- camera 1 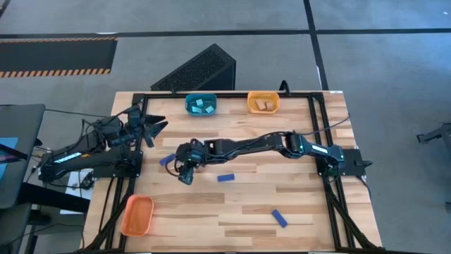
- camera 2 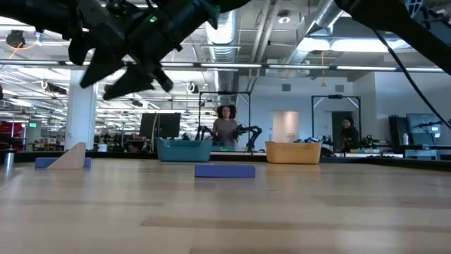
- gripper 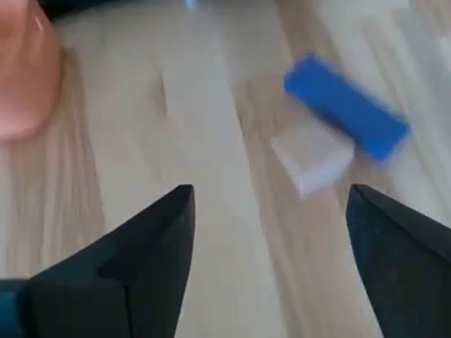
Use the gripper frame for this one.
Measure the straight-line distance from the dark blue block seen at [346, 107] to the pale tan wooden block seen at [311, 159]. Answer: Looks like 3.9cm.
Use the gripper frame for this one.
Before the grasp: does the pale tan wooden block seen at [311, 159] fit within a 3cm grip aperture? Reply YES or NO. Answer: NO.
